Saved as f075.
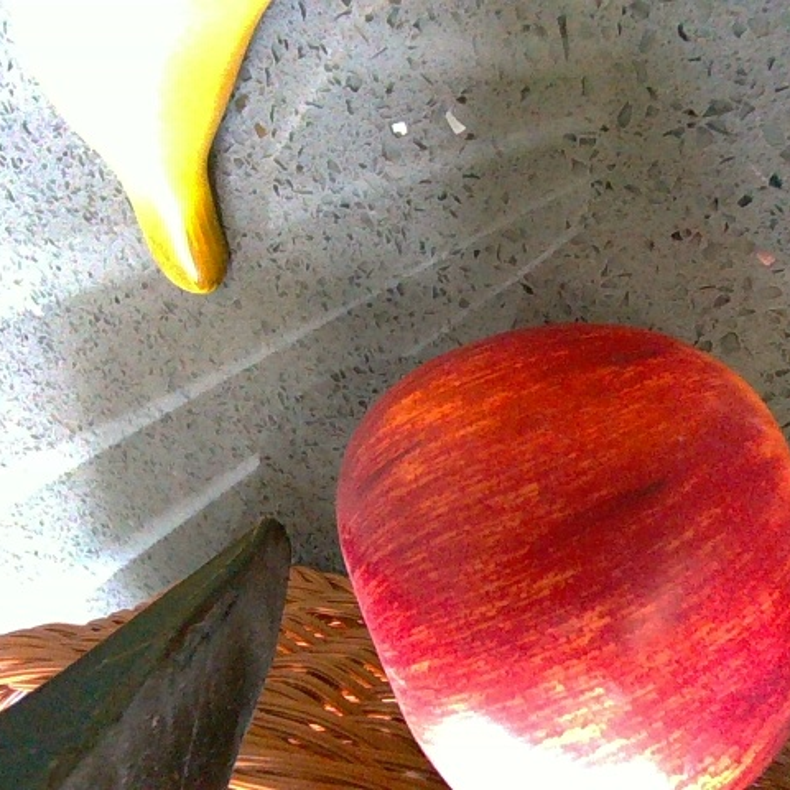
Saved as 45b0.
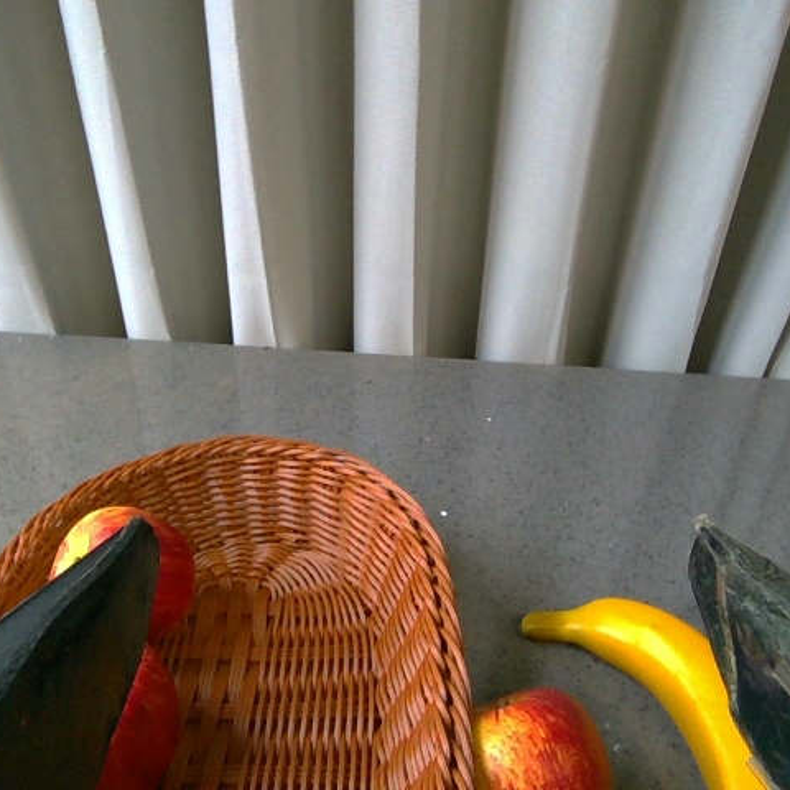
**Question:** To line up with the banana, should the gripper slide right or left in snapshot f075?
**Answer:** Left

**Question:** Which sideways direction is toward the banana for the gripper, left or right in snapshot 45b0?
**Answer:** Right

